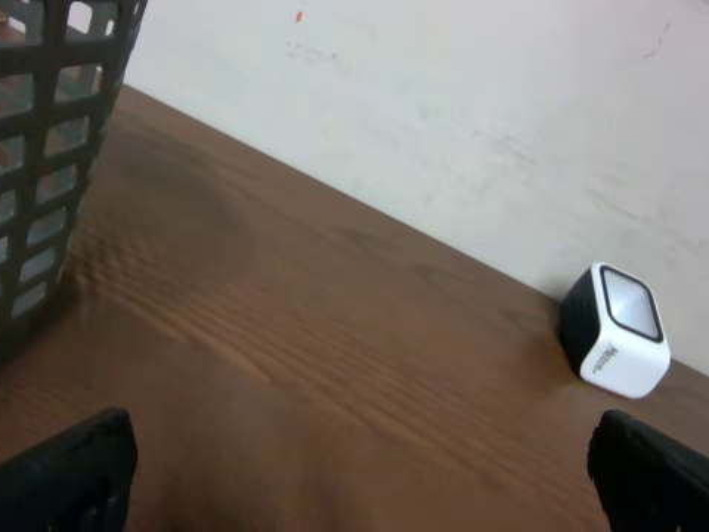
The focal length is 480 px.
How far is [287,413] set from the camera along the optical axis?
30.4cm

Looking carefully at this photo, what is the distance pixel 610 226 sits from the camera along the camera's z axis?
569 mm

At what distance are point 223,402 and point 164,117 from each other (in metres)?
0.400

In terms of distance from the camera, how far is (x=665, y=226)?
556 millimetres

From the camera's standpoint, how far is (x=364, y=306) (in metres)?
0.433

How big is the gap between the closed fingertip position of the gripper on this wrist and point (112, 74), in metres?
0.170

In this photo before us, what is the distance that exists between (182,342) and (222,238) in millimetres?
130

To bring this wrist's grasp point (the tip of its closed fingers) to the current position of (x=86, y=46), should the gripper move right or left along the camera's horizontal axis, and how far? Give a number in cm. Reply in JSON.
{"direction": "left", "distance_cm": 9.2}

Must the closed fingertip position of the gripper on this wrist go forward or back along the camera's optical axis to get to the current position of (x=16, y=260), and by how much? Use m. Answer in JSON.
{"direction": "forward", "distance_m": 0.103}

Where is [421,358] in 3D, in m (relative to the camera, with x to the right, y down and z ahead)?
(0.057, 0.078, 0.407)

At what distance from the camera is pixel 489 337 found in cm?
47.9

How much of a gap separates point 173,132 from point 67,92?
1.288 feet

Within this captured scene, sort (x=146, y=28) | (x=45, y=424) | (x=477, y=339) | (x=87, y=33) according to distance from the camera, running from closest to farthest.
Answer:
(x=87, y=33), (x=45, y=424), (x=477, y=339), (x=146, y=28)

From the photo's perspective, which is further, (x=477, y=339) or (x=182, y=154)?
(x=182, y=154)

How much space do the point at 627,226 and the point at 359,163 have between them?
329 millimetres

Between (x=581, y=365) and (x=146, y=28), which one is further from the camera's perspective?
(x=146, y=28)

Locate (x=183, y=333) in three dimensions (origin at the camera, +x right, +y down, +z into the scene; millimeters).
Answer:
(-114, 45, 321)

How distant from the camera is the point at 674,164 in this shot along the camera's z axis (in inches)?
20.57

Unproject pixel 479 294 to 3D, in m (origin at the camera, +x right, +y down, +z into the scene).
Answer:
(0.141, 0.033, 0.543)

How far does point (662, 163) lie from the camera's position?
1.719 feet

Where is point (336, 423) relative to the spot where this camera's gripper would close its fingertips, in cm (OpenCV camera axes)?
(-1.2, 6.9, 21.9)

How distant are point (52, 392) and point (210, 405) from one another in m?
0.082

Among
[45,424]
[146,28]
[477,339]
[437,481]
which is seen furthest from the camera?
[146,28]

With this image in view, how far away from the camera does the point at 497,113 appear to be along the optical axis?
20.94 inches

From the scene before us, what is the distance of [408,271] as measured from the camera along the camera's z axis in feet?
1.698

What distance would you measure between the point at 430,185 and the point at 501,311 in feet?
0.566

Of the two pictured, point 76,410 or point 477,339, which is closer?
point 76,410
